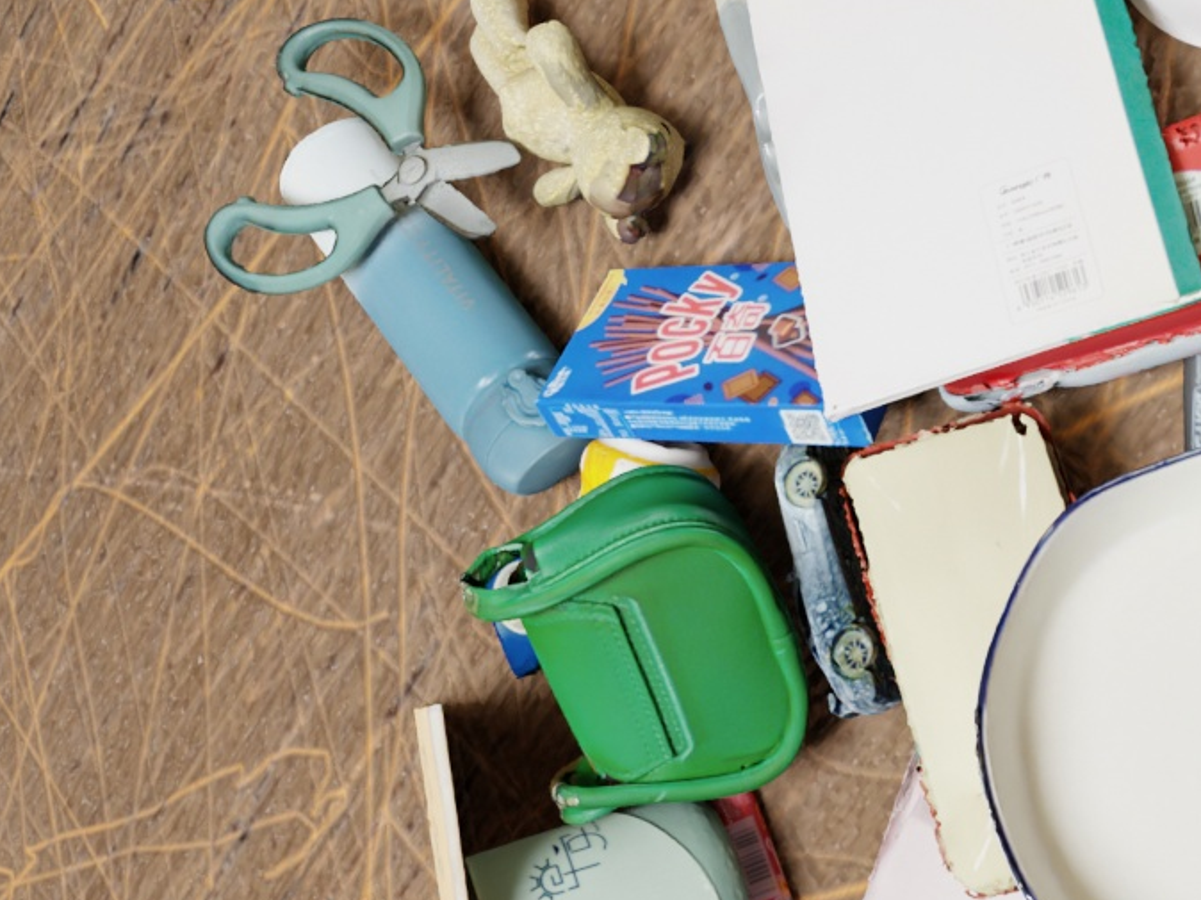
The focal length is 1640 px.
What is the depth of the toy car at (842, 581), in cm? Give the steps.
Edges: (804, 446), (864, 716)
Physical span across the view ≈ 11.4 cm
Span in the image = √((864 - 804)² + (716 - 446)²) = 277 px
Distance = focal length · physical span / span in the image = 1640 · 11.4 / 277 = 67.5 cm
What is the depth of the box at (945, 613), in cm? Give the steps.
Edges: (889, 443), (1011, 891)
Physical span across the view ≈ 17.2 cm
Span in the image = √((1011 - 889)² + (891 - 443)²) = 464 px
Distance = focal length · physical span / span in the image = 1640 · 17.2 / 464 = 60.8 cm
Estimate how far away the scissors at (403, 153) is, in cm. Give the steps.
Edges: (206, 226), (496, 226)
Physical span across the view ≈ 13.9 cm
Span in the image = 496 - 206 = 290 px
Distance = focal length · physical span / span in the image = 1640 · 13.9 / 290 = 78.6 cm
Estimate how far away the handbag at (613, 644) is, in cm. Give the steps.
Edges: (585, 492), (724, 798)
Physical span across the view ≈ 13.7 cm
Span in the image = √((724 - 585)² + (798 - 492)²) = 336 px
Distance = focal length · physical span / span in the image = 1640 · 13.7 / 336 = 66.9 cm
